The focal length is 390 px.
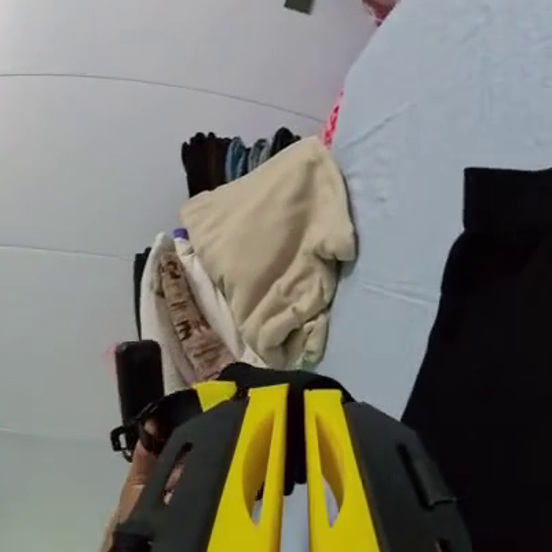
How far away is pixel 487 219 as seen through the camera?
317 millimetres

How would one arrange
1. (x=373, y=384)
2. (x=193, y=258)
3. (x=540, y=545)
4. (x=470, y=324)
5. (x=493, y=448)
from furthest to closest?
(x=193, y=258) > (x=373, y=384) > (x=470, y=324) > (x=493, y=448) > (x=540, y=545)

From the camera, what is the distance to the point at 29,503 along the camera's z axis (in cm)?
103.1

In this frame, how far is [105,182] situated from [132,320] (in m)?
0.423

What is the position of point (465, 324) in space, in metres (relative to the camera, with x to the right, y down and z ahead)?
(0.182, 0.037, 0.347)

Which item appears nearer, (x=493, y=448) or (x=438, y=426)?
(x=493, y=448)

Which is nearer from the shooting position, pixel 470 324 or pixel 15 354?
pixel 470 324

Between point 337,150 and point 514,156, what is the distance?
1.750 ft

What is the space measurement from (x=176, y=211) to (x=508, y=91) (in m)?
0.961

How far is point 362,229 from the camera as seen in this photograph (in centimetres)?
64.9

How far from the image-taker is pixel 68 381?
108.3cm

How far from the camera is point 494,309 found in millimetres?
314

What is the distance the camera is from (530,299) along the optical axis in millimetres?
279

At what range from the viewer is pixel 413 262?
483mm

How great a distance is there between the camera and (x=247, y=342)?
689 millimetres

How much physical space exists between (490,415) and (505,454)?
0.039 metres

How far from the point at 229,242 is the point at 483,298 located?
1.623 feet

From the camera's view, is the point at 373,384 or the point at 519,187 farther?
the point at 373,384

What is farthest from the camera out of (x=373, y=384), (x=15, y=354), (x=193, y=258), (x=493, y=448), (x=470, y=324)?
(x=15, y=354)

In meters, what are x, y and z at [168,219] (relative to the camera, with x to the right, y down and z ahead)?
(-0.315, -0.178, 1.161)

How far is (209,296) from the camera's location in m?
0.723

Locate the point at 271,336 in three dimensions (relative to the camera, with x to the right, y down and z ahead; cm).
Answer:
(-0.7, 10.4, 67.2)

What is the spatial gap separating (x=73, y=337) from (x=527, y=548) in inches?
47.48
